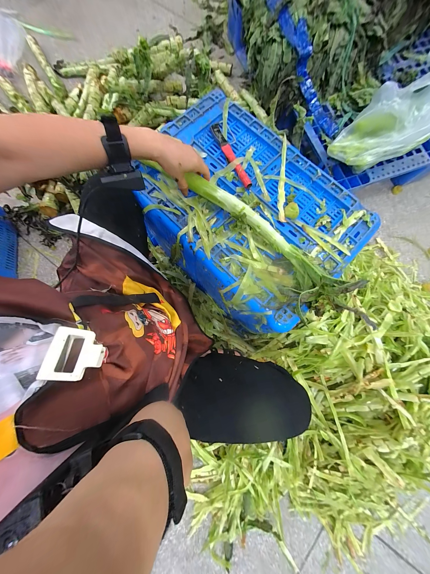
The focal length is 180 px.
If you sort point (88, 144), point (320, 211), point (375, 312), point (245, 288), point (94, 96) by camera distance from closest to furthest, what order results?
point (88, 144) → point (245, 288) → point (320, 211) → point (375, 312) → point (94, 96)

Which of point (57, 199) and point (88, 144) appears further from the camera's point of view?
point (57, 199)

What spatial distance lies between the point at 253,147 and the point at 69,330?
1.868 ft

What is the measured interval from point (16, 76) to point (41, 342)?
173.0cm

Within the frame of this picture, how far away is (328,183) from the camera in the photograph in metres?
0.464

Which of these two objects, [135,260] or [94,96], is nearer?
[135,260]

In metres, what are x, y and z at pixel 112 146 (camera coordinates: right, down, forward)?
(-0.160, -0.219, 0.287)

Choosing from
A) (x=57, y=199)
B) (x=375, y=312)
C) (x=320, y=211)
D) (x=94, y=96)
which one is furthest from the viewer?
(x=94, y=96)

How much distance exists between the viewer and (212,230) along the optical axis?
16.94 inches

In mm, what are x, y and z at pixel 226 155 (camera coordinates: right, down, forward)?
(29, -336, 470)

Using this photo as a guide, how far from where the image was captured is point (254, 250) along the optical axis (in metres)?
0.425

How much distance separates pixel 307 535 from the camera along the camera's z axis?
62.5 cm

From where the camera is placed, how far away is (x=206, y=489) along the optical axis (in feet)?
2.086

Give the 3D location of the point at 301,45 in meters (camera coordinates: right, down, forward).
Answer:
(0.321, -0.899, 0.685)

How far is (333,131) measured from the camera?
0.733 meters

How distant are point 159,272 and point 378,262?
864 mm

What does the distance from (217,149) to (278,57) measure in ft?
2.136

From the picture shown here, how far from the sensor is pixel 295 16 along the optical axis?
69.9cm

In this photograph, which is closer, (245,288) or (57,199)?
(245,288)

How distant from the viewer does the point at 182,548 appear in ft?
1.992

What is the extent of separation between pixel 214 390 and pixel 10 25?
2.285m

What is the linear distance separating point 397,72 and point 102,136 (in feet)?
4.415

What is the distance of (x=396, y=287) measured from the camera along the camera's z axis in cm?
71.1
